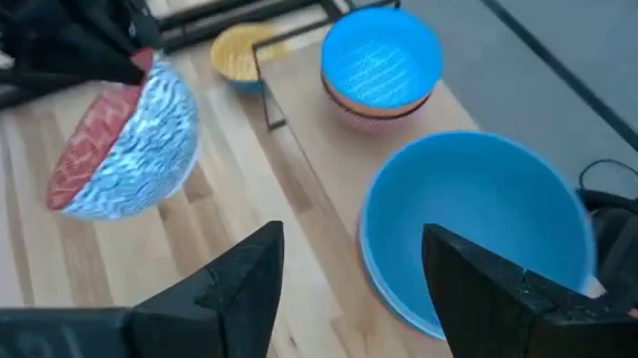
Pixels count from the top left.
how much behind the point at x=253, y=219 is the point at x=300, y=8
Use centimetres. 18
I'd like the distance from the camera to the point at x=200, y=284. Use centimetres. 7
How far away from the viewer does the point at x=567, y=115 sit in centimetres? 165
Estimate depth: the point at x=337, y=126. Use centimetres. 42
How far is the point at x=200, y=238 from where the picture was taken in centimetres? 52
